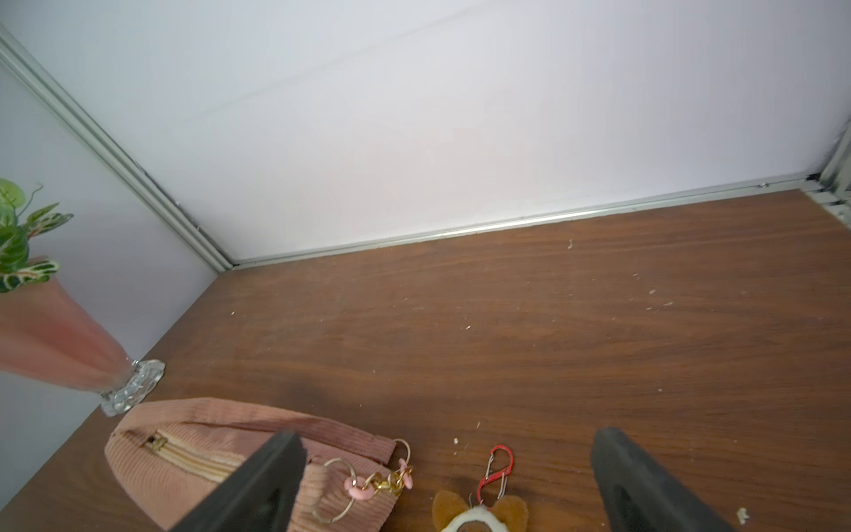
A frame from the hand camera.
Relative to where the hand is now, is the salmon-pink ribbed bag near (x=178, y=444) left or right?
left
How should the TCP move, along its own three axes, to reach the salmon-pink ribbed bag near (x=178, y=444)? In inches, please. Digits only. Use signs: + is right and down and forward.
-10.1, 7.3, 4.8
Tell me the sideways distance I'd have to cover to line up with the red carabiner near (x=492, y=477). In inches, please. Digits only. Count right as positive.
1.9
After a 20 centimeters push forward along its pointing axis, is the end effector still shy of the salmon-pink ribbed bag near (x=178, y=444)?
No.
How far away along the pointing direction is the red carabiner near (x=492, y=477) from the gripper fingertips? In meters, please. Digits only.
0.106
